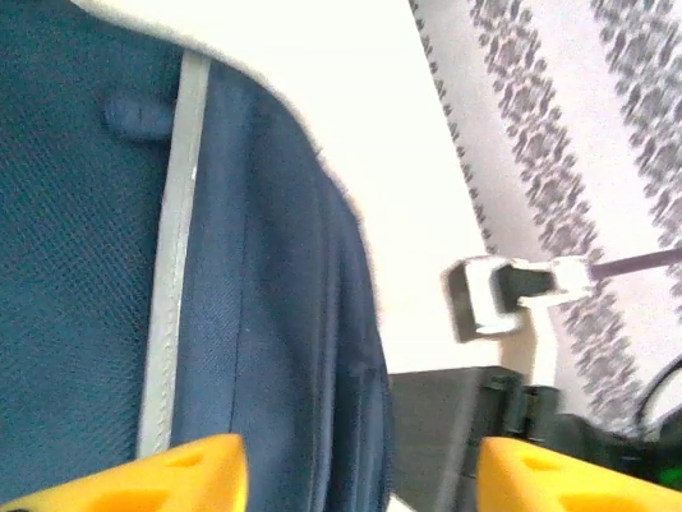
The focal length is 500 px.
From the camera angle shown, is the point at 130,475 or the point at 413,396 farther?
the point at 413,396

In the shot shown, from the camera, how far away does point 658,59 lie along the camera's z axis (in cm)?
52.2

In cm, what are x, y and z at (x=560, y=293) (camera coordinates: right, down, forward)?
(10.4, 1.8, 23.4)

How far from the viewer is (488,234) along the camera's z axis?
2.284 ft

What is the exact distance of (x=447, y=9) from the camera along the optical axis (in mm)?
661

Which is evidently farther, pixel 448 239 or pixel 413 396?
pixel 448 239

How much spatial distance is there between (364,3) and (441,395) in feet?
1.587

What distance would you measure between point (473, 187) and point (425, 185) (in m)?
0.167

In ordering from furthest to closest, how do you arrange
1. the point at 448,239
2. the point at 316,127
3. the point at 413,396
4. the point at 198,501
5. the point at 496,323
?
the point at 448,239
the point at 316,127
the point at 496,323
the point at 413,396
the point at 198,501

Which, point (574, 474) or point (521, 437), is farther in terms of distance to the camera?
point (521, 437)

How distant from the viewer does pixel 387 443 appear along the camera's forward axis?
0.178 meters

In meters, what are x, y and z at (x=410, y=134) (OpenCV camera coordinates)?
(0.077, -0.133, 0.555)

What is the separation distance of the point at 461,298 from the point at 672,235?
1.407ft

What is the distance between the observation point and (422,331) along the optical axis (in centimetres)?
50.0

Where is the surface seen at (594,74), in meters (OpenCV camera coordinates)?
(0.288, -0.206, 0.566)

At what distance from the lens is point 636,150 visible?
0.555 metres

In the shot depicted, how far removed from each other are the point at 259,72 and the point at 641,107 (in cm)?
41.4

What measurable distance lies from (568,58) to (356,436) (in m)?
0.562

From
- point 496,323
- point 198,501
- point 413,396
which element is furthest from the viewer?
point 496,323

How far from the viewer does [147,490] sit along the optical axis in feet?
0.234

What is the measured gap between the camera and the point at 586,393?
0.658 metres

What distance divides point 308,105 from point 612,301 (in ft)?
1.452

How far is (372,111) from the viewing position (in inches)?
20.31
